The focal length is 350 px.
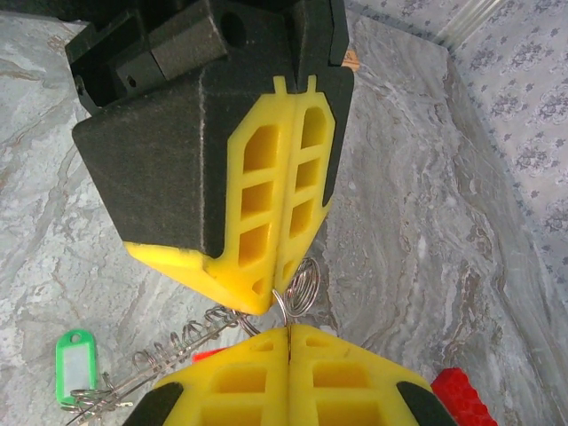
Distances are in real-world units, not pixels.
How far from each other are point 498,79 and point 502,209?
10.80 inches

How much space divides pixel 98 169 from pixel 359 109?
450 mm

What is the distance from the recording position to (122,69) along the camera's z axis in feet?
0.249

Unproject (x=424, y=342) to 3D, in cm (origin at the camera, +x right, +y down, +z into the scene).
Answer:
(14.7, 13.6, 36.2)

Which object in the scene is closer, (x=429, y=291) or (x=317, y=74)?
(x=317, y=74)

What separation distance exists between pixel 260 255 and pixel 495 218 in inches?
21.27

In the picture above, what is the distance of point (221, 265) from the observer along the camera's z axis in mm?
75

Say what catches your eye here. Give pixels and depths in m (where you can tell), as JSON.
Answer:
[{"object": "keyring", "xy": [300, 286]}, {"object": "green key", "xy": [74, 362], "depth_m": 0.229}]

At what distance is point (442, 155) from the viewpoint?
52.9cm

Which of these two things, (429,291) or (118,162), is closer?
(118,162)

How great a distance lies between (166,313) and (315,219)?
207mm

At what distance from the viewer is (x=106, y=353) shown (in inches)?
9.42

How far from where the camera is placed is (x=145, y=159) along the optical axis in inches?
2.82

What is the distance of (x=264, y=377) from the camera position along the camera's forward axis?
0.224 ft

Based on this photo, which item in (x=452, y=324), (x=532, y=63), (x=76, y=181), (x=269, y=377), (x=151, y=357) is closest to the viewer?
(x=269, y=377)

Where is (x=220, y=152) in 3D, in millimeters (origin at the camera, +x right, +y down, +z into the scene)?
(-12, -11, 64)

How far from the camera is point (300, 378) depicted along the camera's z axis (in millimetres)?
65

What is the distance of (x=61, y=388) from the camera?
22.0cm
